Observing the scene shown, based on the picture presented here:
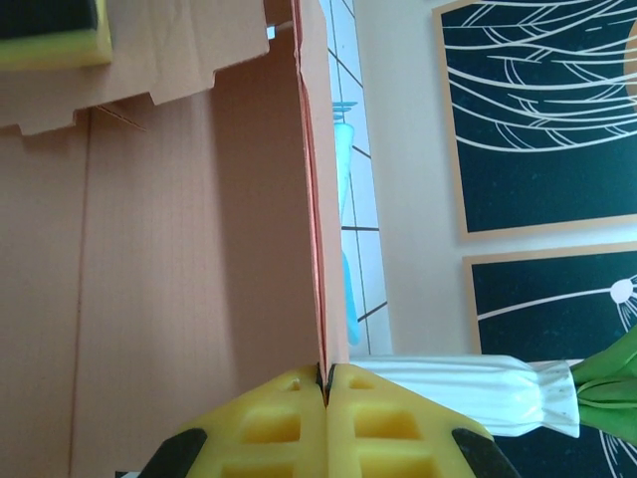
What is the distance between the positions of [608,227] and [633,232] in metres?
0.025

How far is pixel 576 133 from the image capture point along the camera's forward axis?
1.579 ft

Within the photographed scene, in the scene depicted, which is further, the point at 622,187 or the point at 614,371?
the point at 622,187

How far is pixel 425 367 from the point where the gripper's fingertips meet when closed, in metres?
0.246

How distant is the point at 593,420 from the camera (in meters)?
0.264

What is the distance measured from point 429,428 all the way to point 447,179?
20.39 inches

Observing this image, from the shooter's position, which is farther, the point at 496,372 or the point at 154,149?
the point at 496,372

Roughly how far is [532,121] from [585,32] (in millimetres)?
117

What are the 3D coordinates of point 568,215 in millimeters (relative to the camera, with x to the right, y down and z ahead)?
(313, -34, 486)

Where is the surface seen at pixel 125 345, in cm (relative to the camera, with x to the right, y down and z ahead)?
(-7.4, 3.9, 15.0)

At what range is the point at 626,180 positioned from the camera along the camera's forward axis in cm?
46.2

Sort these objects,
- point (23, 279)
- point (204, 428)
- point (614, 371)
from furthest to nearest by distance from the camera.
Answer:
point (614, 371) → point (23, 279) → point (204, 428)

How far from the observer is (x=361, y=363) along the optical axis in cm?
34.0

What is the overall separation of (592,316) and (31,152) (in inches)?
22.37

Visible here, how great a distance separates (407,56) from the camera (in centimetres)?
55.8

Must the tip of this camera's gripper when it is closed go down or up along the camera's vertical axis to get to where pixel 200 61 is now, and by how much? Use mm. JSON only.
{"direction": "up", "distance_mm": 80}

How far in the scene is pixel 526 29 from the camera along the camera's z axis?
19.73 inches

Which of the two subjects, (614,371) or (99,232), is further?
(614,371)

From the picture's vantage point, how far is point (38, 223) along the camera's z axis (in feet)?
0.446

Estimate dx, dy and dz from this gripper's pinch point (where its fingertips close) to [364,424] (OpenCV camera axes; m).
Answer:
(0.006, -0.002, -0.023)

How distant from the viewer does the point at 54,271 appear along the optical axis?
0.142 metres

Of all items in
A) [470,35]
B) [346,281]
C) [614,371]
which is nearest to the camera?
[614,371]

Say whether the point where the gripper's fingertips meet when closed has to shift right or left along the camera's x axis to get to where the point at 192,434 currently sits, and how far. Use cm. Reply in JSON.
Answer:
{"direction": "left", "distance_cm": 2.2}

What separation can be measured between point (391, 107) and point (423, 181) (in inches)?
4.68

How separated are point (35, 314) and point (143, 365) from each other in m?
0.041

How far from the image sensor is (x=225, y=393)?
0.143m

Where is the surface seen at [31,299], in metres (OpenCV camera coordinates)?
(-0.099, 0.019, 0.134)
